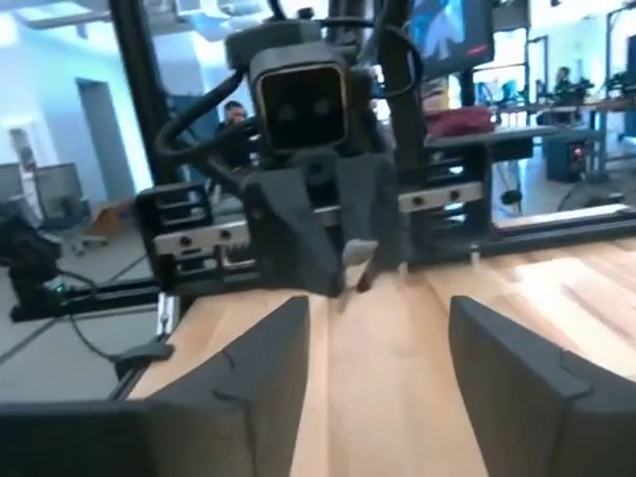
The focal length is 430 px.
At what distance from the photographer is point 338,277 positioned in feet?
0.521

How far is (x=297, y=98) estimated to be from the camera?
0.225 meters

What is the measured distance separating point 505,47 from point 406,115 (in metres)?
4.937

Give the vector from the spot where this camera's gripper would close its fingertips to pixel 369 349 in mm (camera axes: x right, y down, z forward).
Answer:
(35, 92, 321)

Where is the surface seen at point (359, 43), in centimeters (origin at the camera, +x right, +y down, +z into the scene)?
(3.8, -17.4, 38.1)

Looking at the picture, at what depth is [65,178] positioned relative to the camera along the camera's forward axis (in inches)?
164.53

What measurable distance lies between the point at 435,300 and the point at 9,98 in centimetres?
500.1

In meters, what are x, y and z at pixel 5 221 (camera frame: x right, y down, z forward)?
(-0.435, -0.023, 0.620)

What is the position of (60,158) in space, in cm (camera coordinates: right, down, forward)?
(-266.0, -83.0, 457.5)

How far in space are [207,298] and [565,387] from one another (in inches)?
23.80

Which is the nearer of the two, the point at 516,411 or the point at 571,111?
the point at 516,411

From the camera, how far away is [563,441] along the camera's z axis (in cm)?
6.0

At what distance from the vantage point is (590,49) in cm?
431.7

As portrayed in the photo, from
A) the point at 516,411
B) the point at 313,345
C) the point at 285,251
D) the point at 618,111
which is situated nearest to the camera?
the point at 516,411

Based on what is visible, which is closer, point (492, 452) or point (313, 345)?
point (492, 452)

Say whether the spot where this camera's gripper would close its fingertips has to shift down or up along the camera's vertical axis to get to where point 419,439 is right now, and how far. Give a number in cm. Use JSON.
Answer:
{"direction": "down", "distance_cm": 12.5}

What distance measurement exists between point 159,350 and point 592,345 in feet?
1.442

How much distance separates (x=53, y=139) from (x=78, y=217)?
962 millimetres

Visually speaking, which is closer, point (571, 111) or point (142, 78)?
point (142, 78)

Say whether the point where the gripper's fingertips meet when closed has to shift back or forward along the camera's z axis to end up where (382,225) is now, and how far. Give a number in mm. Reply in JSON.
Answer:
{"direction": "forward", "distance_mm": 105}

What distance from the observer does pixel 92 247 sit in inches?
174.21

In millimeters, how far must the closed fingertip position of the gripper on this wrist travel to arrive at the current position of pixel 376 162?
116

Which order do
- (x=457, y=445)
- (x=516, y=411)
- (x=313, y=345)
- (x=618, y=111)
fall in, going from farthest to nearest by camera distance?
(x=618, y=111) > (x=313, y=345) > (x=457, y=445) > (x=516, y=411)

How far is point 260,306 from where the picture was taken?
57.4 centimetres

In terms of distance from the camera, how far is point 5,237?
621 millimetres

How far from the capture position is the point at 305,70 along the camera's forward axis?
8.56 inches

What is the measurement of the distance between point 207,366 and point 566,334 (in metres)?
0.422
